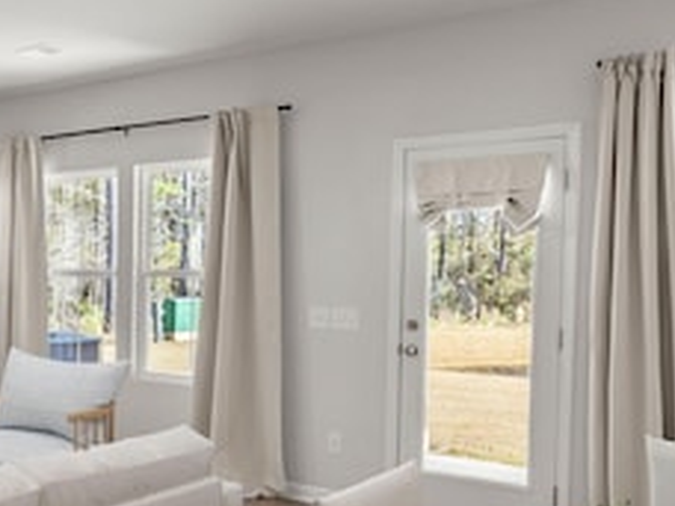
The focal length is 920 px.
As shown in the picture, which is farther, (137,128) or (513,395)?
(137,128)

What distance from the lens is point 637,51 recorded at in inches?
188

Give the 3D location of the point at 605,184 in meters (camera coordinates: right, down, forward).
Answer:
(1.16, -0.29, 4.67)

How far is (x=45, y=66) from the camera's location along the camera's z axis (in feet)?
19.3

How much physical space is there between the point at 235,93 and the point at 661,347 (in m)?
2.77

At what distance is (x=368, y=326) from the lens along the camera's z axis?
5.35 metres

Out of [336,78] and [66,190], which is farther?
[66,190]

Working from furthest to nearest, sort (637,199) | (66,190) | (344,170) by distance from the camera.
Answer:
(66,190) > (344,170) > (637,199)

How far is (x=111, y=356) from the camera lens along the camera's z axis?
6.34 m

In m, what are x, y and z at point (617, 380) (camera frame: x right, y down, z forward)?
(1.19, 0.58, 4.54)

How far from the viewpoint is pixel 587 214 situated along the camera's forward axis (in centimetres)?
484

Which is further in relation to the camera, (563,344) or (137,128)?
(137,128)

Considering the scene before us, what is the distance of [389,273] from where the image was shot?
208 inches

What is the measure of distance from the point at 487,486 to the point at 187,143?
2.75 m

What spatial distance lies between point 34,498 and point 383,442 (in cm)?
307

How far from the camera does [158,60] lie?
19.3ft

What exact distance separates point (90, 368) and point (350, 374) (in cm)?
149

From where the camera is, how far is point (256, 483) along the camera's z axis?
5478mm

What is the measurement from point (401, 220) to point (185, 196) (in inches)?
61.2

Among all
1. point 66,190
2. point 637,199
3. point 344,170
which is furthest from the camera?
point 66,190

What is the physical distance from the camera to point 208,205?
5.88 m

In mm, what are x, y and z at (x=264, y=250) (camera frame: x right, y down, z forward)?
(-449, -13, 5516)

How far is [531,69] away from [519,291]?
43.3 inches
